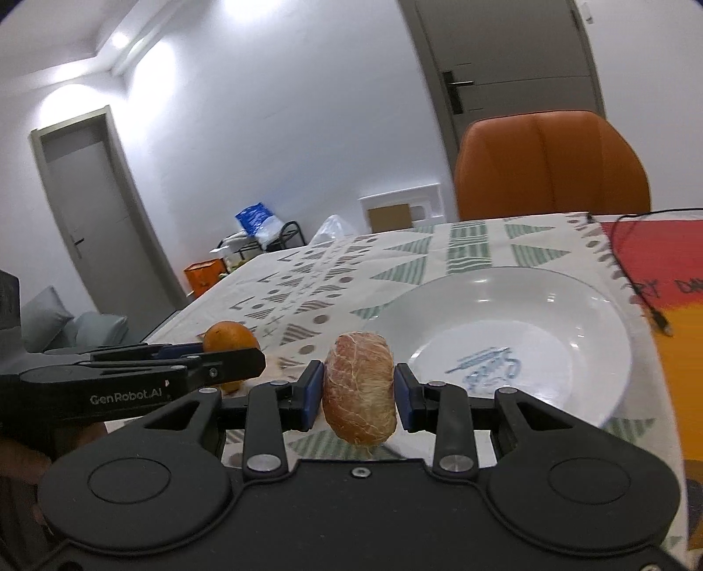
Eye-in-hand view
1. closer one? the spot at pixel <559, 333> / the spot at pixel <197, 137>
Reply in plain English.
The spot at pixel <559, 333> is closest.
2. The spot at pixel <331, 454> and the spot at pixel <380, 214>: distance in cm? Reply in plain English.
It's about 170 centimeters.
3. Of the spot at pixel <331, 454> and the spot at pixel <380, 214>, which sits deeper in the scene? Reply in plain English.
I'd go with the spot at pixel <380, 214>.
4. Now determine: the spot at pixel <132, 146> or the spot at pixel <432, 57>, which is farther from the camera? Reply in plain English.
The spot at pixel <132, 146> is more distant.
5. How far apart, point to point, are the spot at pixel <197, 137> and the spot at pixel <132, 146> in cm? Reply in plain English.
That's roughly 82 centimeters.
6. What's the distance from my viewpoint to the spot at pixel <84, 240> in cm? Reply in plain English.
The camera is 190 centimeters from the spot at pixel <84, 240>.
